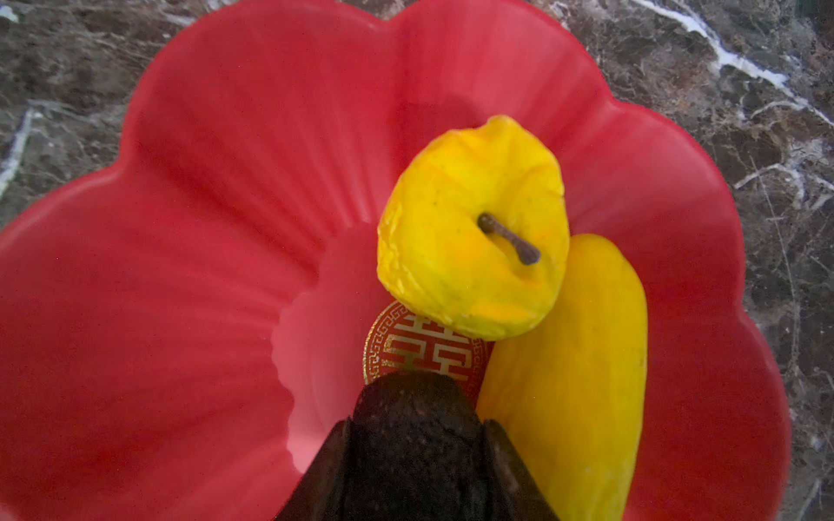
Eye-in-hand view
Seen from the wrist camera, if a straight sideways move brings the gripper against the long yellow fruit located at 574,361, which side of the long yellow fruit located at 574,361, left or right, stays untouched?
right

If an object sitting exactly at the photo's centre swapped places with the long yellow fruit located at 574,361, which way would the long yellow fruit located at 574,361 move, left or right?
left

